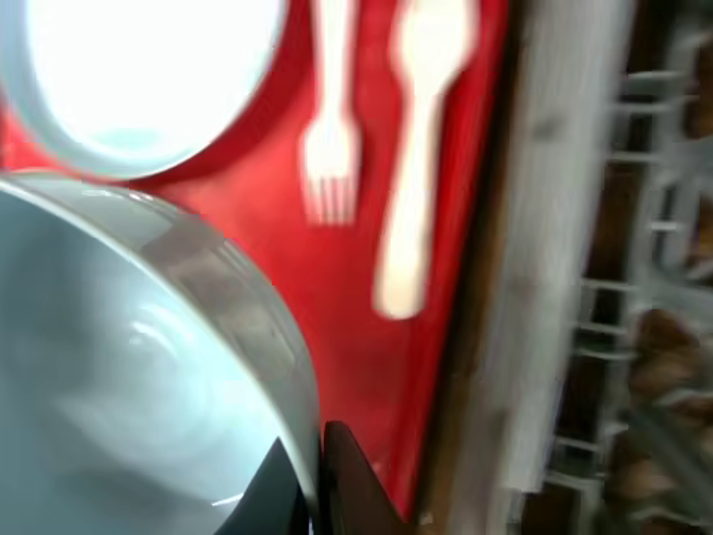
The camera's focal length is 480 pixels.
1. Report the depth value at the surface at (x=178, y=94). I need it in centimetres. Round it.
roughly 25 centimetres
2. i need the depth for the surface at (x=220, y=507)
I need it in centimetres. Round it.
roughly 13 centimetres
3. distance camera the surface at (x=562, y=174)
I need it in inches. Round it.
roughly 5 inches
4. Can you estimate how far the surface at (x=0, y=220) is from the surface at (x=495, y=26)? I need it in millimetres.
roughly 196 millimetres
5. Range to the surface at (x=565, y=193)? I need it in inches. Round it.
roughly 5 inches
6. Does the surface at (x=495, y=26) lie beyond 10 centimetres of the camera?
yes
